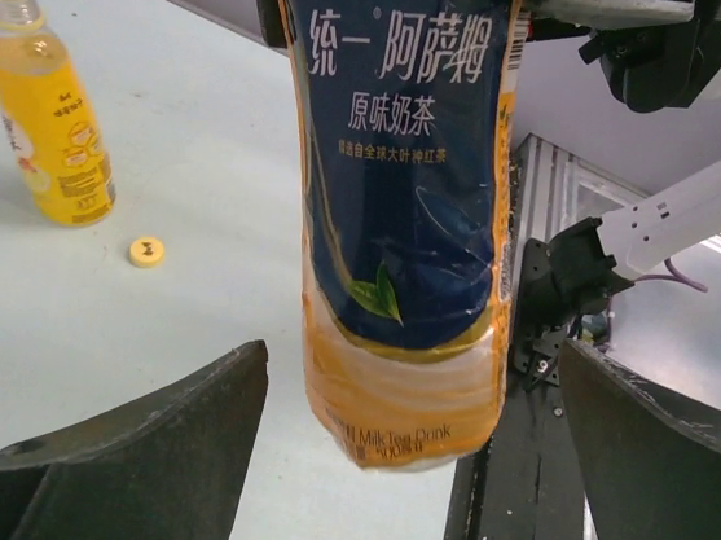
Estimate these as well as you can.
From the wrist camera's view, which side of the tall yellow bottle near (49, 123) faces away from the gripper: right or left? left
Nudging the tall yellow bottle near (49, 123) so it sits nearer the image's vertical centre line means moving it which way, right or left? right
